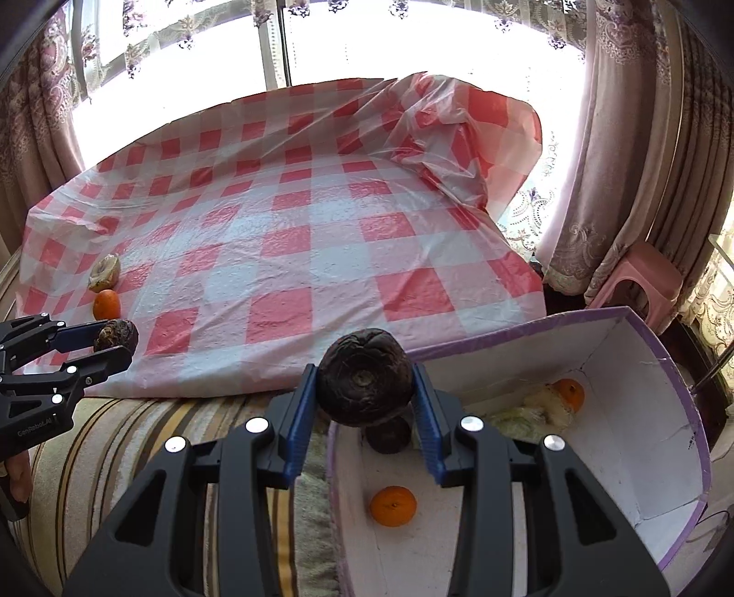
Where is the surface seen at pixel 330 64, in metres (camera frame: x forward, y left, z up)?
(0.528, 0.090, 0.607)

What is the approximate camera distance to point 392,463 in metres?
0.236

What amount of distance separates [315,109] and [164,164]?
0.393 meters

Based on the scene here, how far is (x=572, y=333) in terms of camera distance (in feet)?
0.718

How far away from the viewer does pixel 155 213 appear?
44.4 centimetres

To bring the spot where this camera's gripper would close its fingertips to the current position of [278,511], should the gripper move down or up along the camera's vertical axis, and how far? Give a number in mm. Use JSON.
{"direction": "down", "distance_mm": 84}

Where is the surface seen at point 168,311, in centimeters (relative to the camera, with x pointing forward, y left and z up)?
(24.2, 20.5, -0.9)

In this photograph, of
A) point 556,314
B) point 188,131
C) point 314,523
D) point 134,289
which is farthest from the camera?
point 188,131

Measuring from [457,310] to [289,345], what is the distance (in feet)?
0.441

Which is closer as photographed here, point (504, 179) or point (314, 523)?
point (314, 523)

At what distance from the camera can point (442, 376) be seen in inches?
8.64

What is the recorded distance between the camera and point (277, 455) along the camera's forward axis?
70 mm

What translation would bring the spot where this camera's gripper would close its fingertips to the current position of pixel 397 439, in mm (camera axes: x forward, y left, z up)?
(105, -28, -87)

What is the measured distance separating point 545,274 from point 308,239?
1.120 meters

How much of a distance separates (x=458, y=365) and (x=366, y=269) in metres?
0.119

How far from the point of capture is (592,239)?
76.8cm

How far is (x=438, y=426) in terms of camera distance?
7.7cm

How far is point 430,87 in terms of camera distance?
0.338 meters

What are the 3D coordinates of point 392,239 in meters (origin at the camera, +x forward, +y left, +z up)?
(0.295, -0.028, 0.067)

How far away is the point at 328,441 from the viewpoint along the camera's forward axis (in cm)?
14.8

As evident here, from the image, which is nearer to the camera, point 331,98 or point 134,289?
point 134,289

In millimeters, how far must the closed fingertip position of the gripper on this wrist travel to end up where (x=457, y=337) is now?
99

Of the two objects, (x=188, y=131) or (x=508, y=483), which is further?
(x=188, y=131)

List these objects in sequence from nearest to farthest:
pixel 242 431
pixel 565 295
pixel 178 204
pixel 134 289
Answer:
pixel 242 431 → pixel 134 289 → pixel 178 204 → pixel 565 295

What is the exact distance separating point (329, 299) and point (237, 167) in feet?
1.588

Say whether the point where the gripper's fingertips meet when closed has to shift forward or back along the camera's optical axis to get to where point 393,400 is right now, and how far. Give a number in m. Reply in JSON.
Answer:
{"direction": "back", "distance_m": 0.026}

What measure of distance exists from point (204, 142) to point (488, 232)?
647 mm
